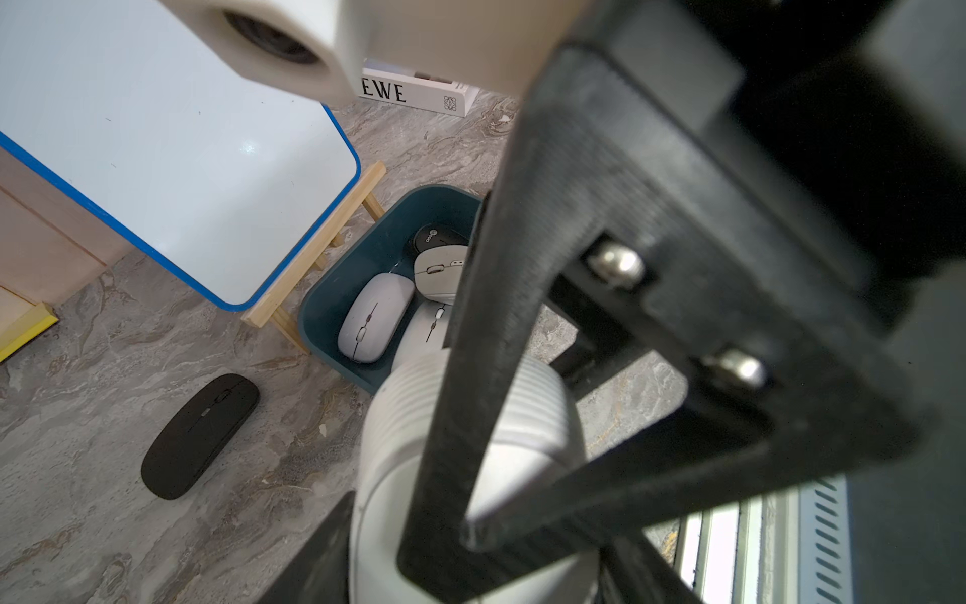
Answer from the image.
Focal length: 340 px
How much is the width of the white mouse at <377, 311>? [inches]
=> About 2.2 inches.
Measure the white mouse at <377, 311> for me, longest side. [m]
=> About 0.105 meters.
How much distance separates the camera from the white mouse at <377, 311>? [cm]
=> About 36.6 centimeters.
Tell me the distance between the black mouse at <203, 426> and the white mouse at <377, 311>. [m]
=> About 0.187 meters.
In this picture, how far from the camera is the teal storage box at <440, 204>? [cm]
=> About 42.6 centimeters.
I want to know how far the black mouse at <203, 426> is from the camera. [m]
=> About 0.317 meters.
